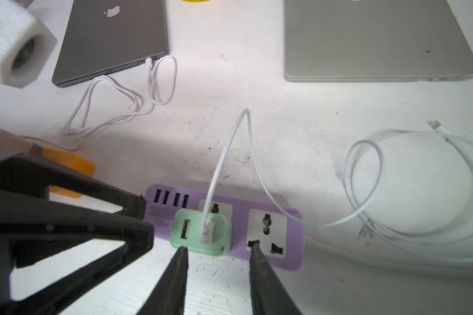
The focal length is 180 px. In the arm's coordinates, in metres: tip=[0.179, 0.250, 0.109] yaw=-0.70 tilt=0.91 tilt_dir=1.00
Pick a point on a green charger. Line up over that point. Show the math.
Green charger: pixel (186, 235)
Going straight down, the gripper lands at: (224, 252)
Offset right in the picture ≈ -0.028 m
Offset up in the picture ≈ 0.010 m
Picture right, in the arm's axes = (cos(yaw), sin(yaw)) = (cos(-0.70), sin(-0.70)) = (0.765, -0.644)
Picture up, in the arm's axes = (-sin(yaw), cos(yaw)) = (0.644, 0.765)
Move = offset right × picture right + offset up × picture up = -0.028 × (0.765, -0.644) + 0.010 × (0.644, 0.765) = (-0.015, 0.026) m
Goal = tip + move = (0.179, 0.250) + (-0.015, 0.026) = (0.164, 0.276) m
Distance to move = √((-0.015)² + 0.026²) = 0.030 m
Already lined up (within 0.02 m)? 0.030 ≥ 0.02, so no
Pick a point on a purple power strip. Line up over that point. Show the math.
Purple power strip: pixel (184, 198)
Going straight down, the gripper lands at: (224, 252)
Offset right in the picture ≈ -0.046 m
Offset up in the picture ≈ 0.044 m
Picture right, in the arm's axes = (cos(yaw), sin(yaw)) = (cos(-0.70), sin(-0.70)) = (0.765, -0.644)
Picture up, in the arm's axes = (-sin(yaw), cos(yaw)) = (0.644, 0.765)
Move = offset right × picture right + offset up × picture up = -0.046 × (0.765, -0.644) + 0.044 × (0.644, 0.765) = (-0.007, 0.063) m
Goal = tip + move = (0.179, 0.250) + (-0.007, 0.063) = (0.172, 0.313) m
Distance to move = √((-0.007)² + 0.063²) = 0.063 m
Already lined up (within 0.02 m)? 0.063 ≥ 0.02, so no
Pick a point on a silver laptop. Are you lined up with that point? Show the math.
Silver laptop: pixel (116, 34)
Going straight down, the gripper lands at: (224, 252)
Offset right in the picture ≈ -0.209 m
Offset up in the picture ≈ 0.339 m
Picture right, in the arm's axes = (cos(yaw), sin(yaw)) = (cos(-0.70), sin(-0.70)) = (0.765, -0.644)
Picture up, in the arm's axes = (-sin(yaw), cos(yaw)) = (0.644, 0.765)
Move = offset right × picture right + offset up × picture up = -0.209 × (0.765, -0.644) + 0.339 × (0.644, 0.765) = (0.058, 0.394) m
Goal = tip + move = (0.179, 0.250) + (0.058, 0.394) = (0.237, 0.644) m
Distance to move = √(0.058² + 0.394²) = 0.398 m
Lined up (within 0.02 m)? 0.398 ≥ 0.02, so no
